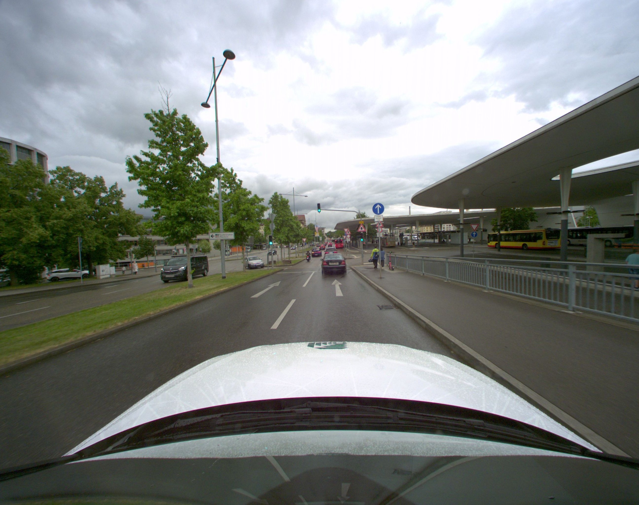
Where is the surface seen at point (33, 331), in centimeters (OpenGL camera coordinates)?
(-616, -168, -507)

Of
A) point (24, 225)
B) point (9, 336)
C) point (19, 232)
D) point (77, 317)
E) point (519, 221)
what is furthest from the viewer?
point (519, 221)

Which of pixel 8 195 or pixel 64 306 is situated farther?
pixel 8 195

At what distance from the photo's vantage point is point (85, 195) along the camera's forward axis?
25089mm

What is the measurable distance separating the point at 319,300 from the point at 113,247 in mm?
30417

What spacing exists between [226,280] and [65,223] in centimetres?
1702

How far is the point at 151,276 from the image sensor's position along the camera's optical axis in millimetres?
26911

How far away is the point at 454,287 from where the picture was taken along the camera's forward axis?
26.7 feet

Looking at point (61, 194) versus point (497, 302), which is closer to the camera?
point (497, 302)

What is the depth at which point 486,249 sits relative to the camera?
40.0 metres

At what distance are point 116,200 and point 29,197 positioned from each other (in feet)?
25.2

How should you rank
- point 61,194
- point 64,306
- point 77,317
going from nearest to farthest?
point 77,317 → point 64,306 → point 61,194

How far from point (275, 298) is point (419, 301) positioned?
14.8ft

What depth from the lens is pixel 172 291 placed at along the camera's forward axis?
1003 cm

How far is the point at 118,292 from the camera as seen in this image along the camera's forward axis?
1384 cm

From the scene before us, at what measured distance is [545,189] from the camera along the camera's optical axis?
23.2 m

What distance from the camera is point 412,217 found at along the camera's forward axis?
56283mm

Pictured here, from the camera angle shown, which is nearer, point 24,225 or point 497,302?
point 497,302

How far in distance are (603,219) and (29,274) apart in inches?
3098

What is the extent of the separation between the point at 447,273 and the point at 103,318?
11112mm

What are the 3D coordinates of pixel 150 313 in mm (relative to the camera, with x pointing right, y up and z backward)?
(-4332, -1535, -5954)

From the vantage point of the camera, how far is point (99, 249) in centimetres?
2527

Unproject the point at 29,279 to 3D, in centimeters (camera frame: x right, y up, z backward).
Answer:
(-2983, -289, -2421)
